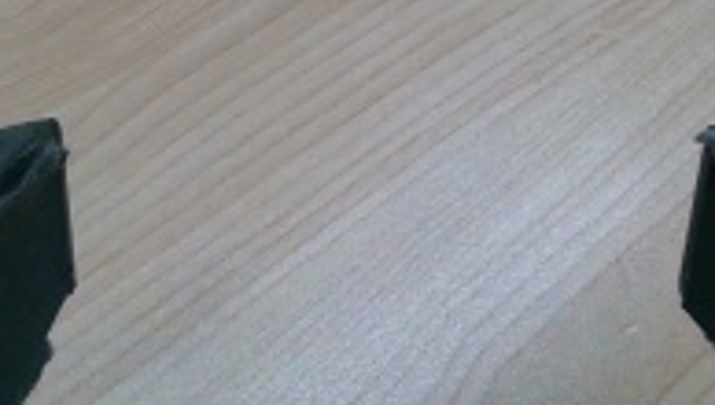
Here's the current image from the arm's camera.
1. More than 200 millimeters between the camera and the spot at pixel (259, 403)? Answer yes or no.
No.
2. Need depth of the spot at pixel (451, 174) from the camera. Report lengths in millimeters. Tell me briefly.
Close to 176 millimeters.
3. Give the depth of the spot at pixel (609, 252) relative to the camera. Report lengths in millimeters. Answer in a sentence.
The depth is 160 millimeters.
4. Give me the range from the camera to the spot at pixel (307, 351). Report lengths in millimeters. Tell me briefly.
Close to 150 millimeters.
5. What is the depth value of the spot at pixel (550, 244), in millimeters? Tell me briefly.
About 162 millimeters from the camera.
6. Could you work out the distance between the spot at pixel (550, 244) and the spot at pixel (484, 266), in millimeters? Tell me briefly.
Estimated: 14 millimeters.
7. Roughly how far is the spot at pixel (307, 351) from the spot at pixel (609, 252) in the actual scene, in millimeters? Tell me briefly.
Approximately 62 millimeters.
